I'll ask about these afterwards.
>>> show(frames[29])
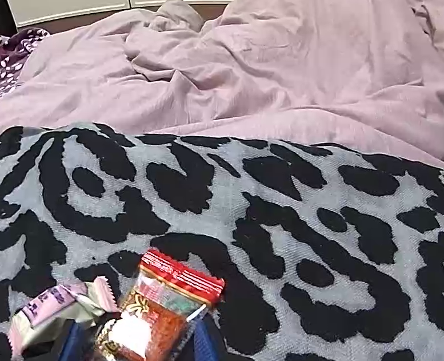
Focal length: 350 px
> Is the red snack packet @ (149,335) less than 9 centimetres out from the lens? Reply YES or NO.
NO.
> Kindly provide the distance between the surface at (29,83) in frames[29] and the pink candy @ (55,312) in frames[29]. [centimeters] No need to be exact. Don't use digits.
Sixty centimetres.
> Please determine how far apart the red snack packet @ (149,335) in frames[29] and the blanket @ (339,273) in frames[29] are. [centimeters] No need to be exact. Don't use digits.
Eight centimetres.
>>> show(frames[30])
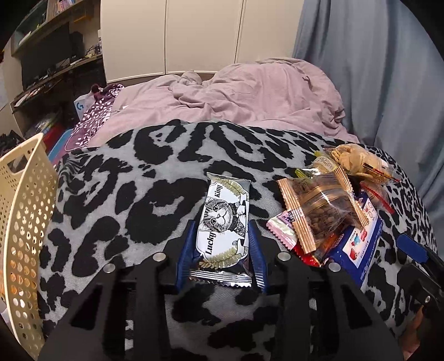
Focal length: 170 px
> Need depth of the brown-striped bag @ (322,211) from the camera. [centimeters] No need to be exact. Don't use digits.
Eleven centimetres.
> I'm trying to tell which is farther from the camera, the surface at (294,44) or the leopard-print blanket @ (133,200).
The surface at (294,44).
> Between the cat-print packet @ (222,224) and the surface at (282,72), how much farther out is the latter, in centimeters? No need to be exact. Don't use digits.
Forty-nine centimetres.
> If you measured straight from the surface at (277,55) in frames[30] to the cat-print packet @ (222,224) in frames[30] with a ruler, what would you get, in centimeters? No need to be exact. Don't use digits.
One hundred twenty-one centimetres.
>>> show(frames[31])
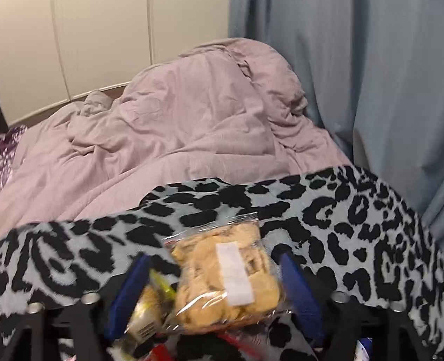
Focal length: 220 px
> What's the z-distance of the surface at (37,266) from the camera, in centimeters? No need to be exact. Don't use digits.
Fourteen centimetres.
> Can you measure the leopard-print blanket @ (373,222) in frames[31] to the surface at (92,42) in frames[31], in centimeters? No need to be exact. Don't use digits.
One hundred fifteen centimetres.
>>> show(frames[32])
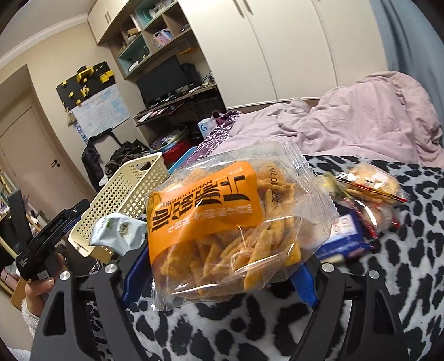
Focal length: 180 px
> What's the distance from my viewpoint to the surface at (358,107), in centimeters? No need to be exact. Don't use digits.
Fifty-two centimetres.
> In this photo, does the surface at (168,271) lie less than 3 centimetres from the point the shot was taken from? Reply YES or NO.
NO.
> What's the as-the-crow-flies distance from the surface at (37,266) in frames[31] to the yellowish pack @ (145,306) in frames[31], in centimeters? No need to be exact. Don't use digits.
Thirteen centimetres.
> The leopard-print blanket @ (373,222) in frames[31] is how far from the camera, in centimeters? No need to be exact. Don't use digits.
Twenty-one centimetres.
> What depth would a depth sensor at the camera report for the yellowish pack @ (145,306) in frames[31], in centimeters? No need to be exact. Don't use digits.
Twelve centimetres.
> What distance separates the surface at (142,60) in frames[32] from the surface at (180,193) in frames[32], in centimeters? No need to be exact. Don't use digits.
Two hundred twenty-nine centimetres.
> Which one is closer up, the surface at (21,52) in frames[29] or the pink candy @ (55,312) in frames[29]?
The pink candy @ (55,312) in frames[29].
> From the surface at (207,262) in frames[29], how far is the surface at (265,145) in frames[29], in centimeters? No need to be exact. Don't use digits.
Eight centimetres.
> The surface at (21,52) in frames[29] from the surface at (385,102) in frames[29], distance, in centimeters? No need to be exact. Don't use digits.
One hundred eight centimetres.
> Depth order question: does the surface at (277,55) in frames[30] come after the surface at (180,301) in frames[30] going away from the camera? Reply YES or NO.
YES.
